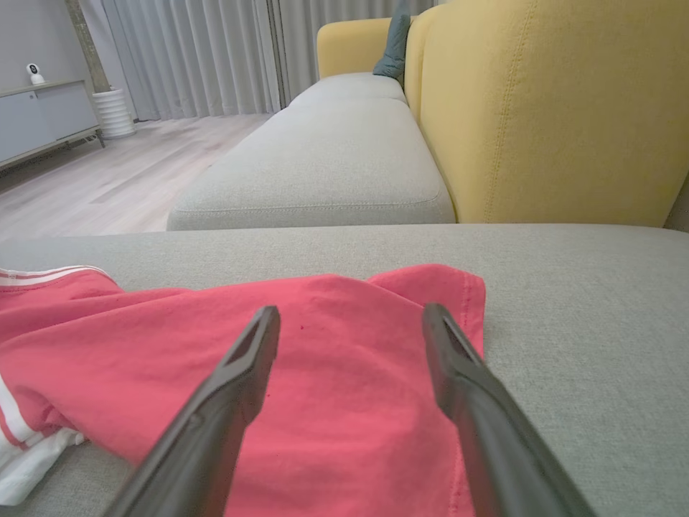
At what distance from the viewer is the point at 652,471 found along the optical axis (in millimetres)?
179

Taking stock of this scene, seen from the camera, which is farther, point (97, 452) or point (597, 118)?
point (597, 118)

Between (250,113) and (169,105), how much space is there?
0.861m

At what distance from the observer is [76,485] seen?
197 mm

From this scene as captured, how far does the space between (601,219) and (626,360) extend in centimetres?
38.2

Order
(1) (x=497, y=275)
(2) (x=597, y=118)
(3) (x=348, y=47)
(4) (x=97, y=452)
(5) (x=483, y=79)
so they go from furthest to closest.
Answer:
(3) (x=348, y=47)
(5) (x=483, y=79)
(2) (x=597, y=118)
(1) (x=497, y=275)
(4) (x=97, y=452)

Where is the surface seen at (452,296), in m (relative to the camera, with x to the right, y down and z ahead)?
(0.082, 0.029, 0.266)

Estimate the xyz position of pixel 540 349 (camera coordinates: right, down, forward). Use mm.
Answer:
(146, 67, 255)

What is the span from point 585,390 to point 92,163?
118.40 inches

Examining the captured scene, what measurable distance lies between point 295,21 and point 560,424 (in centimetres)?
389.2

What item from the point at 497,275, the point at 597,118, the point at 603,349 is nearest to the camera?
the point at 603,349

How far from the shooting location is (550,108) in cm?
48.2

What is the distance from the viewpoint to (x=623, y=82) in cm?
45.2

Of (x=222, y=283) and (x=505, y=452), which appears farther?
(x=222, y=283)

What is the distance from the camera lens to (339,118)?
115.5 cm

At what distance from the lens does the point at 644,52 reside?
1.422 feet

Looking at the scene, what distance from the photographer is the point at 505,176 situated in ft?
1.790

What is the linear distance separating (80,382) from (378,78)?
2335 millimetres

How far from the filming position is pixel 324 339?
213mm

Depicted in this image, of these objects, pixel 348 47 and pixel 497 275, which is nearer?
pixel 497 275

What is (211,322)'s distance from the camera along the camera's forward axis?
234 millimetres

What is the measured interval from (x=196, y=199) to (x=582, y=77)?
0.646 meters

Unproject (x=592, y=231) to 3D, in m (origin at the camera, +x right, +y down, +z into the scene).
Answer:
(0.310, -0.034, 0.438)
